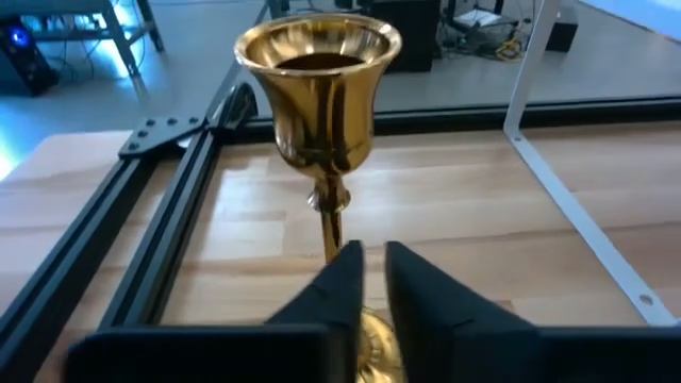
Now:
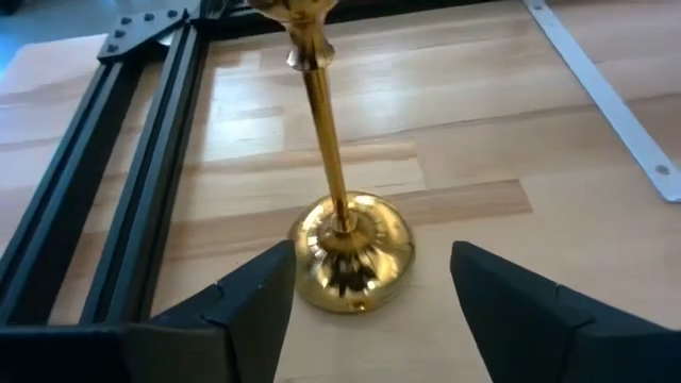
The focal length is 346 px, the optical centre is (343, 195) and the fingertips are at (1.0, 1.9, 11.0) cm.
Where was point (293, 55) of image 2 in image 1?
[314, 199]
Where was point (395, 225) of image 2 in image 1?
[387, 337]
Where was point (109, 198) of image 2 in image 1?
[101, 292]
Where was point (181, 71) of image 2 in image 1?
[194, 172]
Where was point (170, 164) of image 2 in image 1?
[170, 262]
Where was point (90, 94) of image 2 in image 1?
[105, 186]
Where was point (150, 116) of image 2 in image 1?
[158, 213]
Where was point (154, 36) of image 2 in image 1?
[174, 138]
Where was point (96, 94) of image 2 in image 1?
[110, 186]
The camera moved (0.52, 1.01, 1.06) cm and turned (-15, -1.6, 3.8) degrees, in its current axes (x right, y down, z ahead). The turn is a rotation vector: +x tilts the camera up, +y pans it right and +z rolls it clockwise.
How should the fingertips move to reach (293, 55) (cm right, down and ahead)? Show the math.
Same point in image 1: (314, 199)
Lens distortion: small
Without the rotation = (314, 199) rotated by (15, 1.6, -3.8) degrees = (320, 108)
Parallax in y = 108 − 55 = 53 px
Pixels from centre = 108 − 195 = -87 px
Depth = (focal length × move down − pixels from centre × move ahead) / parallax = (346 × 1.01 − (-87) × 1.06) / 53 = (349.46 − (-92.22)) / 53 = 441.68 / 53 = 8.3 cm
Right of the camera = (x − centre x) × depth / focal length = (293 − 343) × 8.3 / 346 = -1.2 cm
Down from the camera = (y − centre y) × depth / focal length = (55 − 195) × 8.3 / 346 = -3.4 cm
Offset = (right, down, depth) − fingertips = (-1.2, -3.4, 8.3) − (1.0, 1.9, 11.0) = (-2.2, -5.3, -2.7) cm
If I closed now, would that point be between the fingertips? no
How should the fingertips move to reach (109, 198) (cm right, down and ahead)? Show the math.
Same point in image 1: (101, 292)
Lens distortion: small
Without the rotation = (101, 292) rotated by (15, 1.6, -3.8) degrees = (128, 213)
Parallax in x = 128 − 109 = 19 px
Pixels from centre = 128 − 343 = -215 px
Depth = (focal length × move right − pixels from centre × move ahead) / parallax = (346 × 0.52 − (-215) × 1.06) / 19 = (179.92 − (-227.9)) / 19 = 407.82 / 19 = 21.5 cm
Right of the camera ≈ -14.8 cm
Down from the camera ≈ 0.2 cm
Offset = (right, down, depth) − fingertips = (-14.8, 0.2, 21.5) − (1.0, 1.9, 11.0) = (-15.8, -1.7, 10.5) cm
If I closed now, would that point be between the fingertips? no
